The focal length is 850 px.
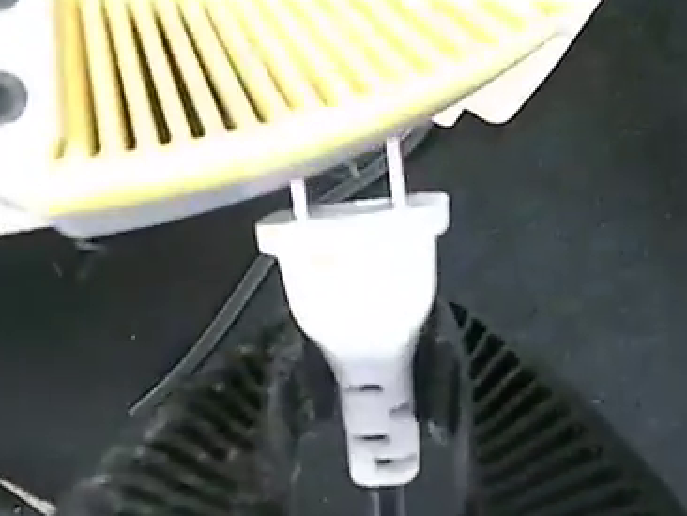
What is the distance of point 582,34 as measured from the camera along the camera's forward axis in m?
0.184

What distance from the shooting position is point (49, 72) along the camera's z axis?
3.41 inches

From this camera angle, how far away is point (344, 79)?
0.095 m

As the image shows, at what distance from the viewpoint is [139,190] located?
0.088m

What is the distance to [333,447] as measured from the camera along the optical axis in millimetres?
257

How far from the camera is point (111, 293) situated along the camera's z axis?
0.238 m

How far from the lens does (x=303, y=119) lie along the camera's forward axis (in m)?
0.092

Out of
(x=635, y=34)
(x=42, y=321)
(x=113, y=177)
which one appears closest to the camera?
(x=113, y=177)

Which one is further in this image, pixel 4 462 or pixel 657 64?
pixel 4 462

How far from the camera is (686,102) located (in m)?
0.189

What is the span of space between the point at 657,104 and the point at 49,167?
5.79 inches

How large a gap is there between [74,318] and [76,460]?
0.177 ft

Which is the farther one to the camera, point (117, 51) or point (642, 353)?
point (642, 353)

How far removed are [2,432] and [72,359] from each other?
0.129 feet

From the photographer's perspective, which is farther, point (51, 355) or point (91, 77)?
point (51, 355)

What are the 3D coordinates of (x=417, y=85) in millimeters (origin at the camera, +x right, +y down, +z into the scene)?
(8, -19, 93)

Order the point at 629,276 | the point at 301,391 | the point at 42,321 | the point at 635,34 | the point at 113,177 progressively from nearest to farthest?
the point at 113,177
the point at 301,391
the point at 635,34
the point at 629,276
the point at 42,321

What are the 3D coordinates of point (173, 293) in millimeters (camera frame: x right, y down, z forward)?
(-45, 9, 235)

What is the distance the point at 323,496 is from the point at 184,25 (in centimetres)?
19.4

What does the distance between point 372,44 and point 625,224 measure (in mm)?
129

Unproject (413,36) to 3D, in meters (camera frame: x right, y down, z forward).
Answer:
(0.008, -0.026, 0.098)

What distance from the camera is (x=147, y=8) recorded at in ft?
0.329

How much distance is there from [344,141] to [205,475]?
0.040m
